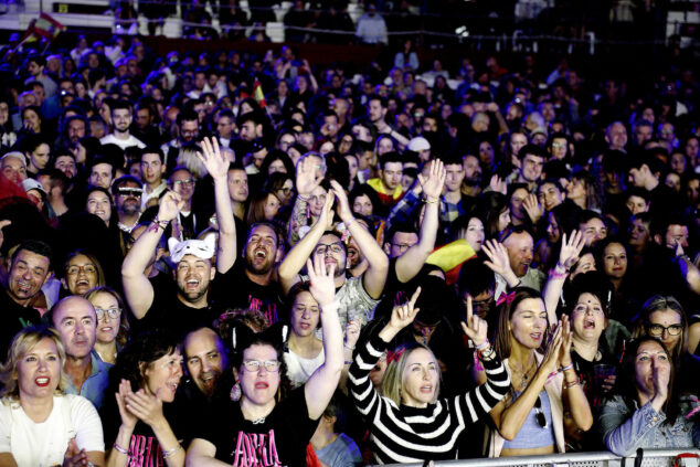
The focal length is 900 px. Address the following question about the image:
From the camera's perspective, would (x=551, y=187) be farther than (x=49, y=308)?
Yes

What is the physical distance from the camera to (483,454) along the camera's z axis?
14.1ft

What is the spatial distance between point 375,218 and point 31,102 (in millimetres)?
4625

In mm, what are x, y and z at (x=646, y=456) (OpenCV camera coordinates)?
(1321, 994, 4012)

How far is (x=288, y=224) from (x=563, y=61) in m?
9.09

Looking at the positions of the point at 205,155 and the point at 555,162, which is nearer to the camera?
the point at 205,155

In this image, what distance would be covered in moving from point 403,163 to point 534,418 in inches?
166

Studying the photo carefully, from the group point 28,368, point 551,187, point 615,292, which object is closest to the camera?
point 28,368

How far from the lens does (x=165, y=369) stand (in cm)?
396

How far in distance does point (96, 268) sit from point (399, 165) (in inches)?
132

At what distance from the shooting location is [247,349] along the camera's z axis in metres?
3.78

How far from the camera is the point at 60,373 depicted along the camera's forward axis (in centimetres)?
379

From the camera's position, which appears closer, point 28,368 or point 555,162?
point 28,368

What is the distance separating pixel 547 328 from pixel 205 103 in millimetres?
6337

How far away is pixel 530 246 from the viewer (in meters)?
5.80

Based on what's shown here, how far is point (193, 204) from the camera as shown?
6.80 m

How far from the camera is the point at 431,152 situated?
9.02m

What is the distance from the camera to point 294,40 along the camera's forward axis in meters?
15.0

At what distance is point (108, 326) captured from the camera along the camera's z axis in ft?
14.5

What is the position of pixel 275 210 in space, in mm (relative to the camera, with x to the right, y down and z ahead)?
(-517, -161, 6242)

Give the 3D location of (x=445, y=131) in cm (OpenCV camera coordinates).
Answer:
(107, -114, 1009)

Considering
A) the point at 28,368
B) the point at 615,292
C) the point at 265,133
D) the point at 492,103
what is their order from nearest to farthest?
the point at 28,368 < the point at 615,292 < the point at 265,133 < the point at 492,103

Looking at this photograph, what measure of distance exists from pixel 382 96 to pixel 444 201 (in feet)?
11.5
